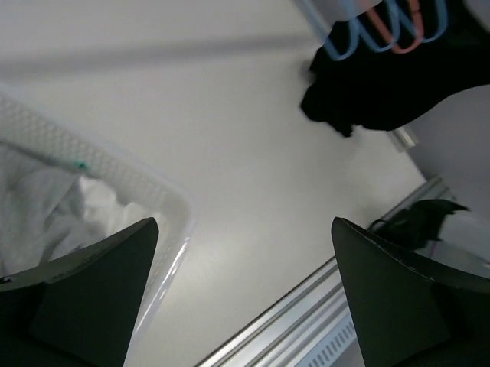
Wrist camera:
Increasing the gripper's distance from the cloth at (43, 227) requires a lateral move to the right.
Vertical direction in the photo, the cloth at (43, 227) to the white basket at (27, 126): up.
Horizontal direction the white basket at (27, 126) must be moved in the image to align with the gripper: right.
